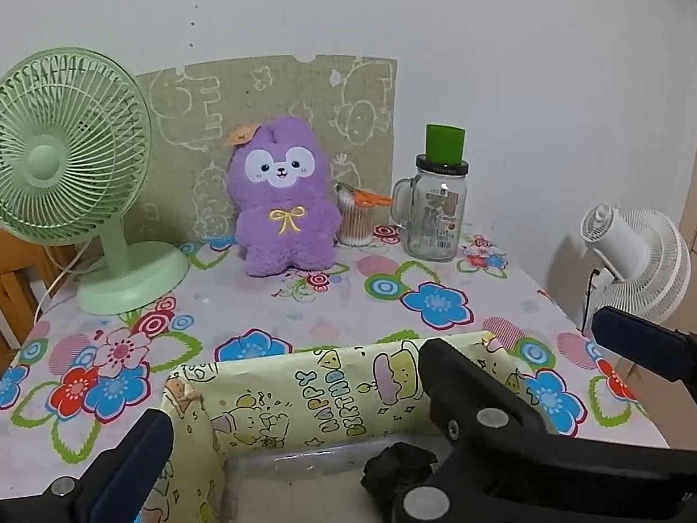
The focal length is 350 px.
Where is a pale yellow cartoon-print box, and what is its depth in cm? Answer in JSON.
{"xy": [323, 396], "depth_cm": 20.0}
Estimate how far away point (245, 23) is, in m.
0.36
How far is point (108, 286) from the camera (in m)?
0.40
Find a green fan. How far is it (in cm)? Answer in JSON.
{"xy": [60, 146], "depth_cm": 23.0}
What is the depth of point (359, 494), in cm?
18.2
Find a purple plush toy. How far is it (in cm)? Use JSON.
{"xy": [278, 175], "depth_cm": 41.5}
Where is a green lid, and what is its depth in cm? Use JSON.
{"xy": [443, 138], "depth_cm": 38.0}
